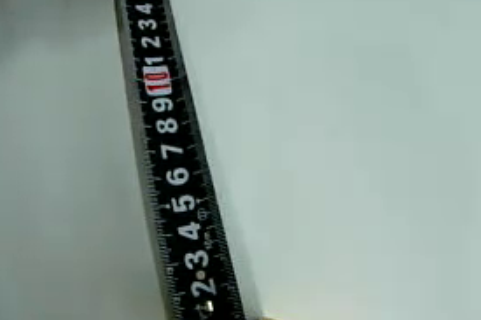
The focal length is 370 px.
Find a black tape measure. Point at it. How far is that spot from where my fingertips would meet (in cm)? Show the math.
Where the fingertips would meet: at (228, 309), depth ≈ 12.5 cm
Black tape measure: at (184, 217), depth ≈ 11.9 cm
Forward = object depth − fingertip depth = 11.9 − 12.5 = -0.6 cm
Right of the fingertips ≈ -1.5 cm
Down from the fingertips ≈ -3.7 cm
Distance = √(forward² + right² + down²) = √((-0.6)² + (-1.5)² + (-3.7)²) = 4.0 cm
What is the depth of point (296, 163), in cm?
14.8
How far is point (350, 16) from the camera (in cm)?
17.1
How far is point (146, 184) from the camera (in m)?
0.145
